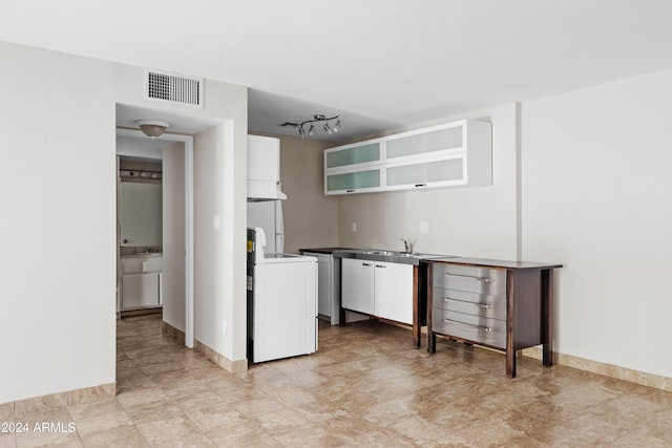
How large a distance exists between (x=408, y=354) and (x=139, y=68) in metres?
3.34

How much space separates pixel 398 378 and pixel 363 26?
2.61 metres

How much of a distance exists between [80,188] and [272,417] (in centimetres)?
199

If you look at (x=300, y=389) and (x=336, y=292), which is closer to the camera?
(x=300, y=389)

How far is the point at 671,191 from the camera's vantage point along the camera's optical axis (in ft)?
11.7

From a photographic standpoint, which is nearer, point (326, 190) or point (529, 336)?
point (529, 336)

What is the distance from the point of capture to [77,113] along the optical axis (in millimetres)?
3266

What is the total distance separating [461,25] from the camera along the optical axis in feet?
9.16

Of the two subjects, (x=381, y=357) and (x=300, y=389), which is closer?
(x=300, y=389)

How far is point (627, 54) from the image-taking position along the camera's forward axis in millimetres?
3238

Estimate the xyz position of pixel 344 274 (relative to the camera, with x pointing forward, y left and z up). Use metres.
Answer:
(5.66, -0.10, -0.59)

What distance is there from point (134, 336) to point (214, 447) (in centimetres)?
304

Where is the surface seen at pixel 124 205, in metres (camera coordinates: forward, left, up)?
(6.76, 2.96, 0.26)

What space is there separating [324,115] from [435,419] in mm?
3226

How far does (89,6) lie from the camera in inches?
99.7

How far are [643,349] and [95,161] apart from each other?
426 cm

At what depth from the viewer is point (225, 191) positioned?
13.5 ft

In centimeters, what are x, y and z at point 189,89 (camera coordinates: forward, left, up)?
(374, 113, 104)

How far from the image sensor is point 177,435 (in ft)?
9.10

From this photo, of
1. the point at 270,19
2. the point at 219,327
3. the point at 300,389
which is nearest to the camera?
the point at 270,19

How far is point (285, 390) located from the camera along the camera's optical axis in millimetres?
3539

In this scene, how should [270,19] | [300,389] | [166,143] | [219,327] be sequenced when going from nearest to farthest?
[270,19]
[300,389]
[219,327]
[166,143]

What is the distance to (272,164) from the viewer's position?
14.4ft
